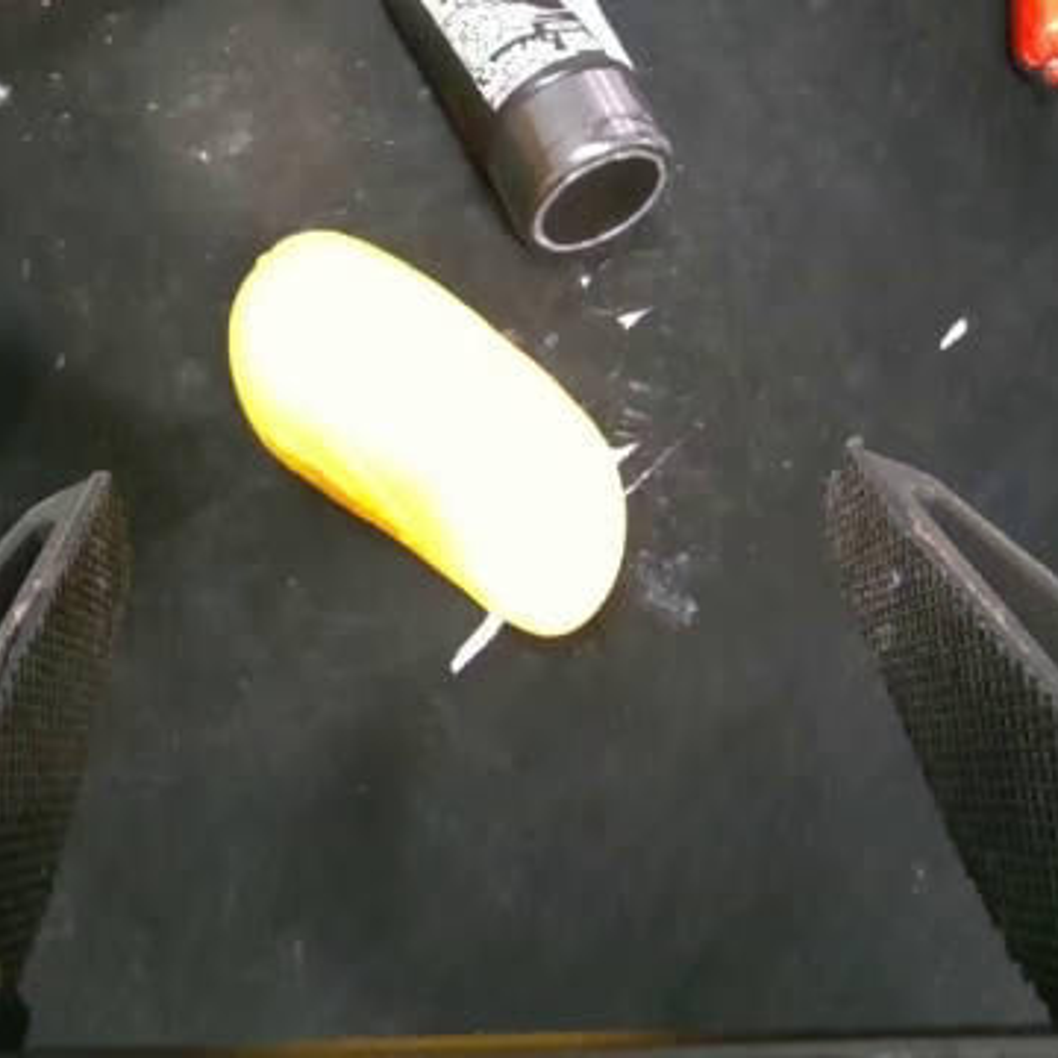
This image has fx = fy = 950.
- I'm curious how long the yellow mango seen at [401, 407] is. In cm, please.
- 11.5cm
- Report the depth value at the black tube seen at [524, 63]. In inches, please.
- 10.4in
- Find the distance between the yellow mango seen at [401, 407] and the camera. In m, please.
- 0.222m
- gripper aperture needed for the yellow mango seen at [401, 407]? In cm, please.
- 5.5cm
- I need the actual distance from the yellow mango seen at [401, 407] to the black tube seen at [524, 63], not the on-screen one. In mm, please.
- 115mm
